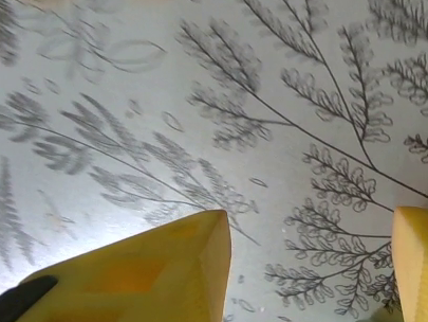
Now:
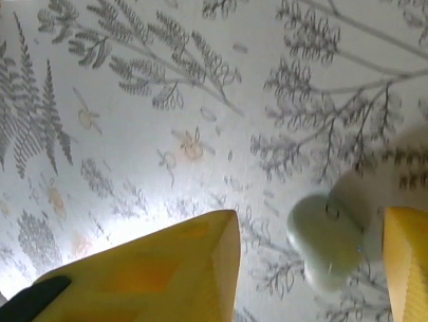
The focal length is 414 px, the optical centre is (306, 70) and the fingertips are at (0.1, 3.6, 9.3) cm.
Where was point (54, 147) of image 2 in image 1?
[9, 246]
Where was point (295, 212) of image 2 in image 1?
out of view
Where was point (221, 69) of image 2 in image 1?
[234, 198]
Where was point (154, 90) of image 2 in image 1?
[148, 207]
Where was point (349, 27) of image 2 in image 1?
[386, 181]
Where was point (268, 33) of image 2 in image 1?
[293, 173]
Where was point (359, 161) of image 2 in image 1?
[390, 299]
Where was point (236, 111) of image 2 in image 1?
[250, 239]
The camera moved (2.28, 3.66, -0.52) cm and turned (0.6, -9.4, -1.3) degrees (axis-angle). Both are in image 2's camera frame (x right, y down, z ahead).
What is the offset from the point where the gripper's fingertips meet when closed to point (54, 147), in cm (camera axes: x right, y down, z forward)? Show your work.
Match in image 1: (9, 246)
Lens distortion: small
Without the rotation = (9, 246) rotated by (-0.6, 9.4, 1.3) degrees = (97, 229)
Disparity in y = 229 - 147 = 82 px
Pixels from centre = 229 - 70 = 159 px
Depth = (focal length * move down - pixels from centre * move ahead) / disparity = (414 * 3.66 - 159 * (-0.52)) / 82 = (1515.24 - (-82.68)) / 82 = 1597.92 / 82 = 19.5 cm
Right of the camera = (x - centre x) * depth / focal length = (54 - 306) * 19.5 / 414 = -11.9 cm
Down from the camera = (y - centre y) * depth / focal length = (147 - 70) * 19.5 / 414 = 3.6 cm
Offset = (right, down, depth) - fingertips = (-11.9, 3.6, 19.5) - (0.1, 3.6, 9.3) = (-12.0, 0.0, 10.2) cm
Between the fingers? no
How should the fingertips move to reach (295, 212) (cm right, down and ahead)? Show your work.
Match in image 1: out of view, so can't triangulate
Depth ≈ 10.7 cm
Right of the camera = (x - centre x) * depth / focal length = (295 - 306) * 10.7 / 414 = -0.3 cm
Down from the camera = (y - centre y) * depth / focal length = (212 - 70) * 10.7 / 414 = 3.7 cm
Offset = (right, down, depth) - fingertips = (-0.3, 3.7, 10.7) - (0.1, 3.6, 9.3) = (-0.4, 0.1, 1.4) cm
Between the fingers? maybe
